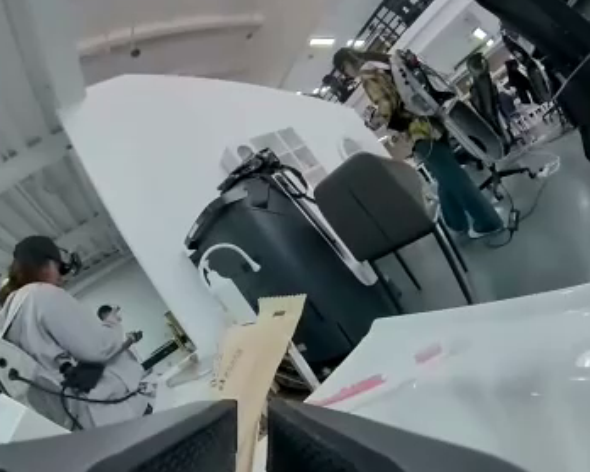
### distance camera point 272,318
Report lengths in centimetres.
approximately 17.1 centimetres

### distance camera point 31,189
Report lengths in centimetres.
approximately 169.0 centimetres

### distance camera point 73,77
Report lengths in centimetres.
approximately 114.3 centimetres

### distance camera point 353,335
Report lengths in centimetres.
approximately 107.3 centimetres

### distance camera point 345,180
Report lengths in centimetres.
approximately 103.6 centimetres

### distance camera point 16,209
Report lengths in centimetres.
approximately 167.1 centimetres

